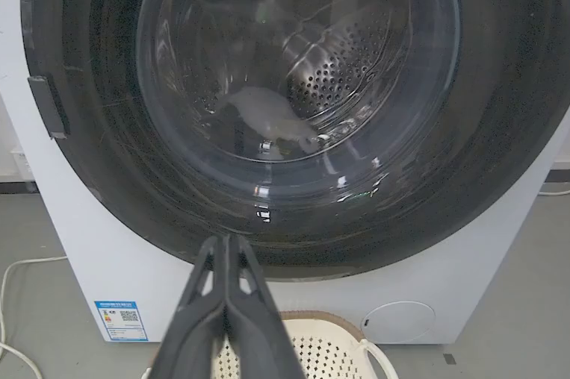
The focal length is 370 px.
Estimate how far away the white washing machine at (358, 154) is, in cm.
42.0
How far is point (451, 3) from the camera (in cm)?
30.3
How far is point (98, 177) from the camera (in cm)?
40.6
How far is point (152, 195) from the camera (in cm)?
42.0
